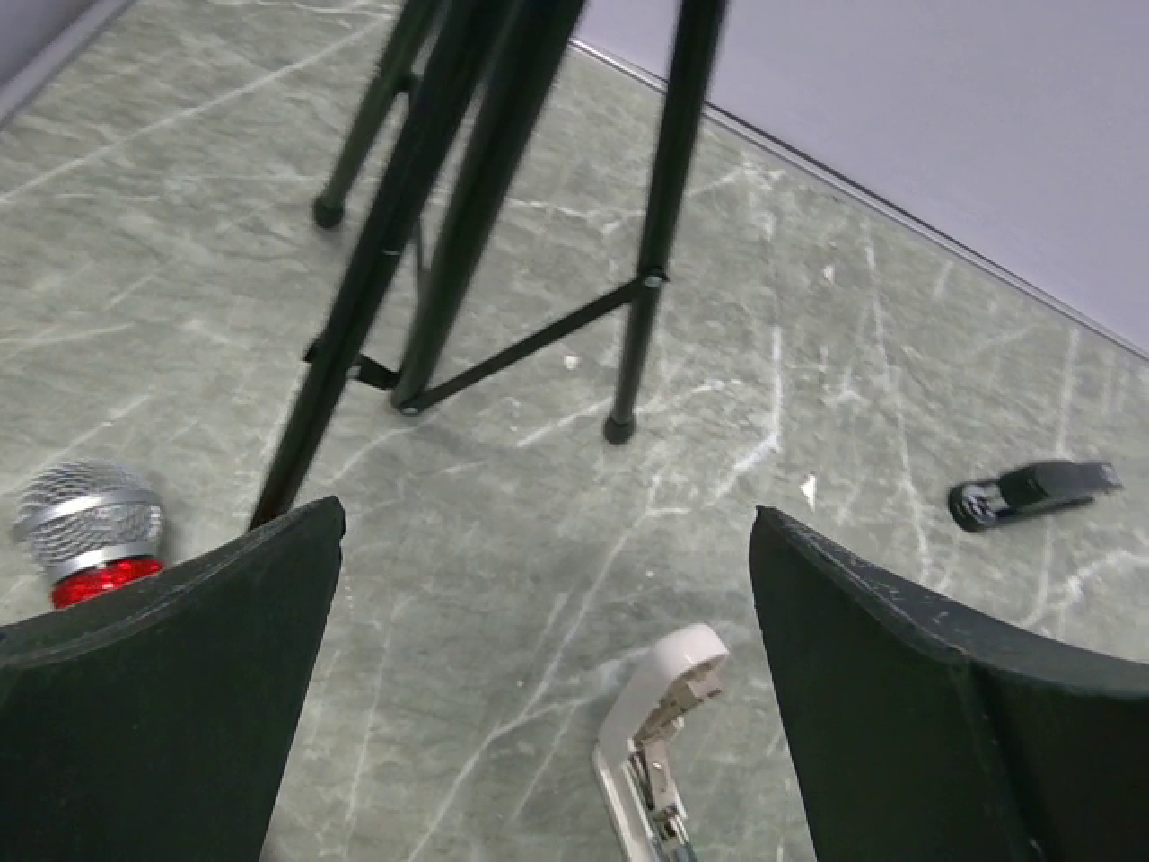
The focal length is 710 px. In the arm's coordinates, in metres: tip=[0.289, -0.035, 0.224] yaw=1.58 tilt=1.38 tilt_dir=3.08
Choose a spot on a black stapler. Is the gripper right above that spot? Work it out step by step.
Black stapler: at (1047, 485)
Spot straight below the gripper: (386, 669)
Error right in the picture ≈ 0.395 m
Error up in the picture ≈ 0.134 m
Picture right, in the arm's axes = (cos(yaw), sin(yaw)) = (cos(1.58), sin(1.58)) = (-0.009, 1.000)
Picture up, in the arm's axes = (-sin(yaw), cos(yaw)) = (-1.000, -0.009)
Move = error right · picture right + error up · picture up = 0.395 · (-0.009, 1.000) + 0.134 · (-1.000, -0.009) = (-0.138, 0.394) m
New position = tip + move = (0.289, -0.035) + (-0.138, 0.394) = (0.151, 0.359) m
Distance to move = √((-0.138)² + 0.394²) = 0.417 m
Lined up (within 0.02 m)? 0.417 ≥ 0.02, so no
